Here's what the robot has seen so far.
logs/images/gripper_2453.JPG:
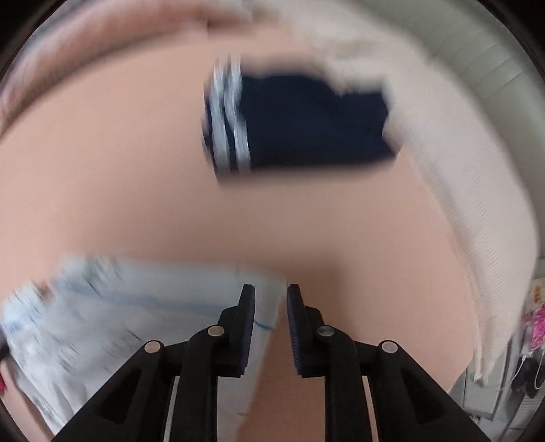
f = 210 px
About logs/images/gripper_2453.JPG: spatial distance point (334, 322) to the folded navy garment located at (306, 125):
20.0 centimeters
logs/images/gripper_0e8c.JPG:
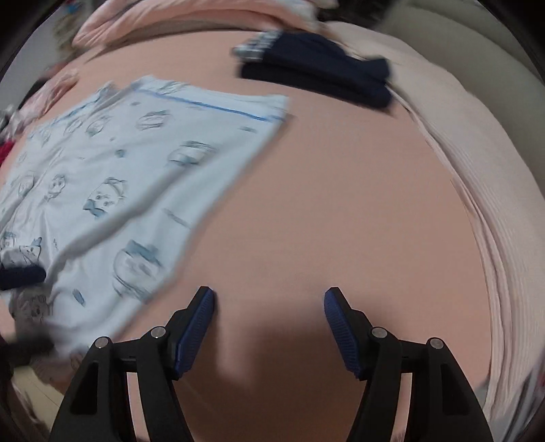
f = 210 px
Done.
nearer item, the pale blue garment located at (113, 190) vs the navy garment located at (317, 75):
the pale blue garment
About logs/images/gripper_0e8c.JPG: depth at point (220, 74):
23.0 centimeters
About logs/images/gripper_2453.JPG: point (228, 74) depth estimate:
18.9 centimeters
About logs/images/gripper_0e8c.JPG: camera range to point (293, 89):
22.1 centimeters
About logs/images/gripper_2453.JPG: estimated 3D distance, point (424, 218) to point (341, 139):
16.0 centimeters
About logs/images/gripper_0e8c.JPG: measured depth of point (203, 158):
14.8 centimeters
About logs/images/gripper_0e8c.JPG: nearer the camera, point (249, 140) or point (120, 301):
point (120, 301)
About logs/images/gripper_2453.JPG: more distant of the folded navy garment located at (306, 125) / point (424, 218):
point (424, 218)
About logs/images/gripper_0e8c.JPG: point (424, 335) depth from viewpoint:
11.0 centimeters
